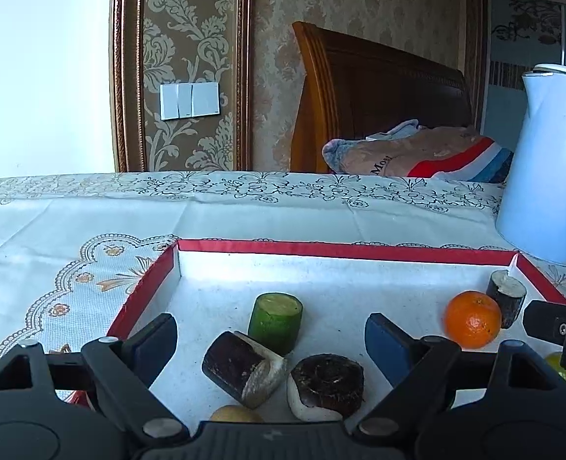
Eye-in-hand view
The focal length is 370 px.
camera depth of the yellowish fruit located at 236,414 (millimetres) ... 155
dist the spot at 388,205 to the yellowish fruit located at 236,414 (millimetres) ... 391
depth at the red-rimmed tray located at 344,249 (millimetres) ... 301
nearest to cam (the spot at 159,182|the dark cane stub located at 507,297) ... dark cane stub located at 507,297
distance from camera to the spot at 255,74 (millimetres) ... 1076
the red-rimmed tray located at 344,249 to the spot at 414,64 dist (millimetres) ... 1734
